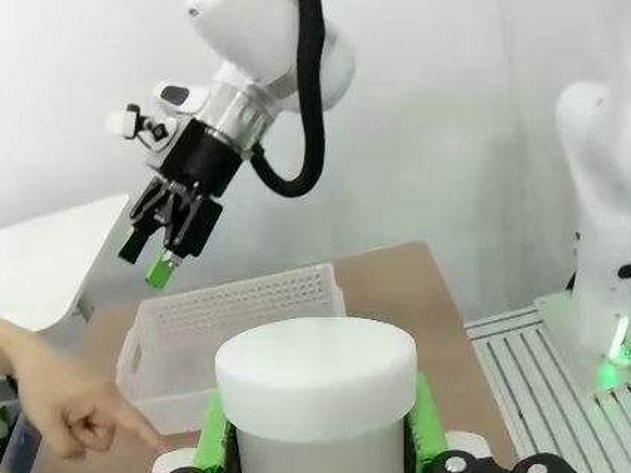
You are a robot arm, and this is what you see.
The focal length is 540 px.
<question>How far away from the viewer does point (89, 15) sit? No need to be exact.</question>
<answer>roughly 1242 mm</answer>
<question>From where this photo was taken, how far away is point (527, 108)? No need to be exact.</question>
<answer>roughly 1430 mm</answer>
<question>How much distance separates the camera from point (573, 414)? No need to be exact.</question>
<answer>roughly 687 mm</answer>
